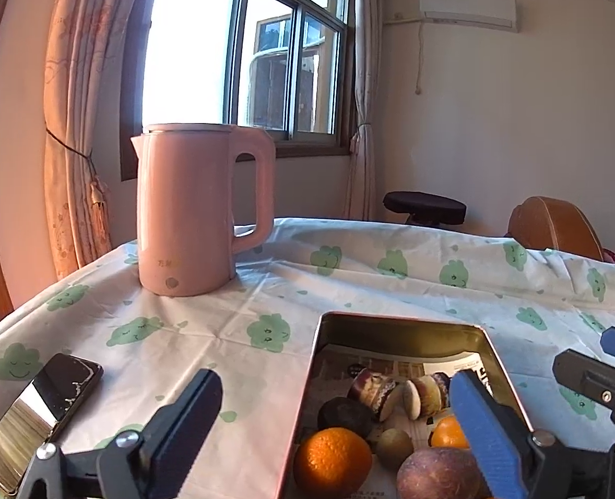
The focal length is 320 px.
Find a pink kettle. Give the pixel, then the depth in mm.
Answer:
(198,211), 368 mm

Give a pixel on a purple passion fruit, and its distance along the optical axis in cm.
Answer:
[438, 482], 11.4 cm

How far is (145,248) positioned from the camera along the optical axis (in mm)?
369

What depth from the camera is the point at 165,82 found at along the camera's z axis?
107.0 centimetres

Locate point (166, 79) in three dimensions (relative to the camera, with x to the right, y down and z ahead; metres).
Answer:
(-0.578, -0.700, 1.073)

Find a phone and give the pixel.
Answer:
[38,420]

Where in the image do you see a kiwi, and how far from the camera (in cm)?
(394,445), 16.8 cm

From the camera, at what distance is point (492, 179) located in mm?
2164

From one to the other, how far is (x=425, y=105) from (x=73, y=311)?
103.64 inches

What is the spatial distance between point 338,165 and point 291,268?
1.958 m

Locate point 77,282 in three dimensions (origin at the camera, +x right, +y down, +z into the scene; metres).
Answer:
(-0.304, 0.032, 0.339)

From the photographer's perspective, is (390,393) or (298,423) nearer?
(298,423)

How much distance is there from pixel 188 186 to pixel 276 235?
169 millimetres

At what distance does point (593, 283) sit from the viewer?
37.6 cm

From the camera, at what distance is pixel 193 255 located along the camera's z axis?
0.377m

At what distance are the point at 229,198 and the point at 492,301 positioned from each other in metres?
0.378

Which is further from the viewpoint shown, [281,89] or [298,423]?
[281,89]

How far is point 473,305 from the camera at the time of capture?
373 mm

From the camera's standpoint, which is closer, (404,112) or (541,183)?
(541,183)

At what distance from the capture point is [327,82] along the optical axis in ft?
7.076

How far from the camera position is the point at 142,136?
0.334 m
